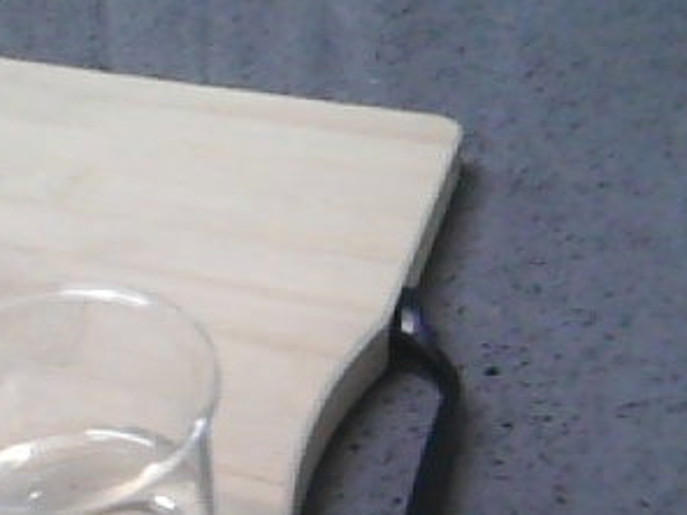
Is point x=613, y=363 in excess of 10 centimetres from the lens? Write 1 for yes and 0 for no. 1
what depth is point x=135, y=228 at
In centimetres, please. ~29.8 centimetres
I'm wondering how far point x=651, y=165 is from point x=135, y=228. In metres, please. ~0.163 metres
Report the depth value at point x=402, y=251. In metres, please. ~0.292 metres
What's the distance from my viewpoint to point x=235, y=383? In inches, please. ~9.8 inches
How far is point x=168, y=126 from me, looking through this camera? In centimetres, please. ~34.3 centimetres
